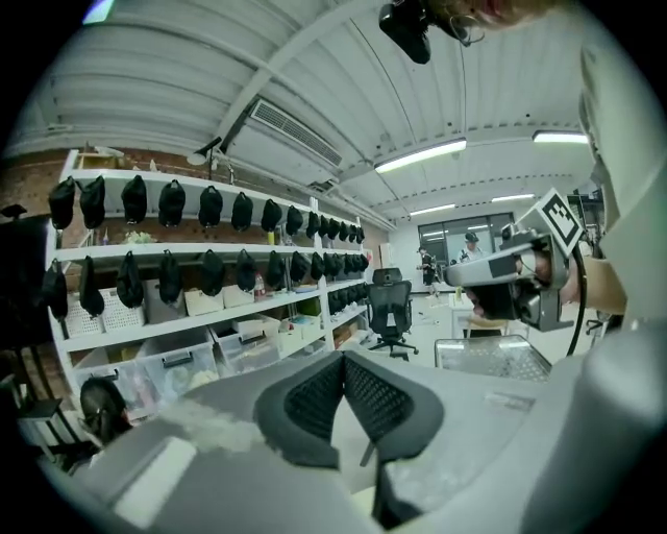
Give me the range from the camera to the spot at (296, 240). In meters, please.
1.934 meters

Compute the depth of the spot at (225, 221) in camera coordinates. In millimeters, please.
1374 millimeters

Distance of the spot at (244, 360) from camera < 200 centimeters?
Yep

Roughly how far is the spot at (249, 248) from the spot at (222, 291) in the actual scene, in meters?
0.338 meters

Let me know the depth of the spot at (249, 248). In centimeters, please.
99.1 centimeters

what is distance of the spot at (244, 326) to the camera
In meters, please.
1.045 meters

